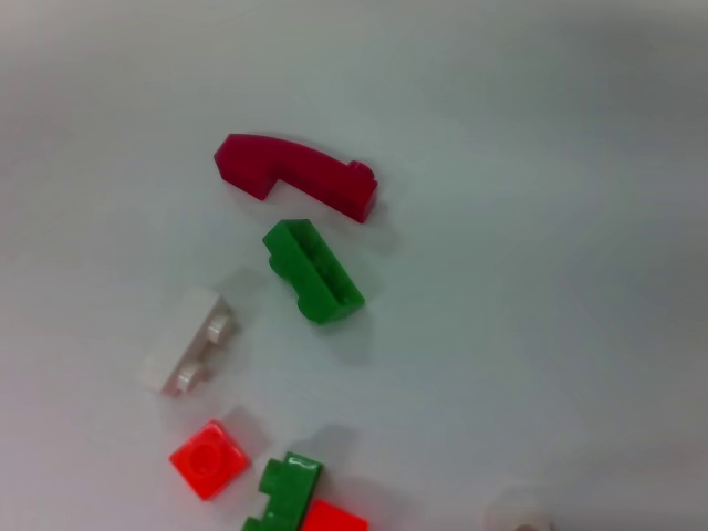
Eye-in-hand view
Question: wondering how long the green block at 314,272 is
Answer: About 34 mm

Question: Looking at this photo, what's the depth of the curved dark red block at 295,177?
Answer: About 207 mm

